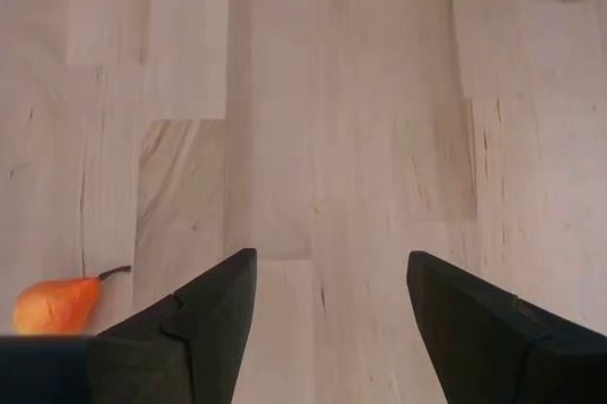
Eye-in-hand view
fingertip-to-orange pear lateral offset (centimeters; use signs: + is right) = -12
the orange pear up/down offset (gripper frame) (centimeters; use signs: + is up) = -4
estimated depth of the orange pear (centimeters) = 16
